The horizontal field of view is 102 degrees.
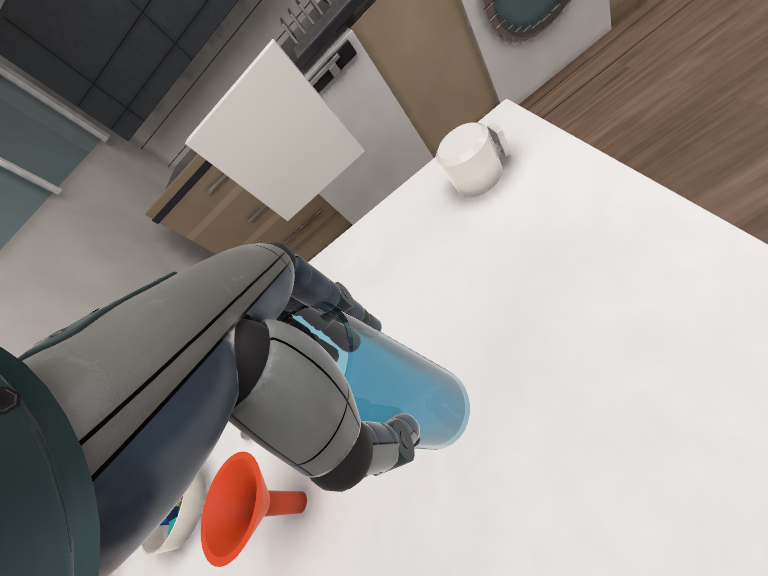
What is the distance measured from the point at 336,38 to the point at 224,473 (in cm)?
164.7

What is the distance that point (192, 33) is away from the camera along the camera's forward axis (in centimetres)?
167.0

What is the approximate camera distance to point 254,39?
197.8cm

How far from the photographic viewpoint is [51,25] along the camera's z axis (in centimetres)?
152.4

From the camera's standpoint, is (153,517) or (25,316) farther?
(25,316)

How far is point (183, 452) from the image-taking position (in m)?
0.055

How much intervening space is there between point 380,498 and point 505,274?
366mm

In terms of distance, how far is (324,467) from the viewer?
0.089m

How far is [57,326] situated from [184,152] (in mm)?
1612

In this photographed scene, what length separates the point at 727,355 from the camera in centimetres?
29.8

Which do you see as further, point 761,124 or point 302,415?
point 761,124

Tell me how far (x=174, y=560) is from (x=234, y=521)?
0.338 metres

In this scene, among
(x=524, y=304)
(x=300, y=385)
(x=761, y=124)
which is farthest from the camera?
(x=761, y=124)

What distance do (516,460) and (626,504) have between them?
0.100 meters

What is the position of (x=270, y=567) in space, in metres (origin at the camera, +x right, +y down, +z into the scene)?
(-0.175, 0.430, 0.481)

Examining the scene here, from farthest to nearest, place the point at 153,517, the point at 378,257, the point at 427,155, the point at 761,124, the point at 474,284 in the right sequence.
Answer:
the point at 427,155 → the point at 761,124 → the point at 378,257 → the point at 474,284 → the point at 153,517

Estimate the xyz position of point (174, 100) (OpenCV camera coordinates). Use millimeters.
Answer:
(-1400, -1253, 2088)

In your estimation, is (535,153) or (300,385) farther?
(535,153)

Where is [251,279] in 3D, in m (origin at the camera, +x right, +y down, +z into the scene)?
(-0.039, -0.002, 0.092)

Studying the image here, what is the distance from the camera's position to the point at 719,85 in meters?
1.166

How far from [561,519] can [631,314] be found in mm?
232

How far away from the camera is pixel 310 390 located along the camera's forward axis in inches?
3.20

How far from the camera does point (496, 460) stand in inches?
14.57
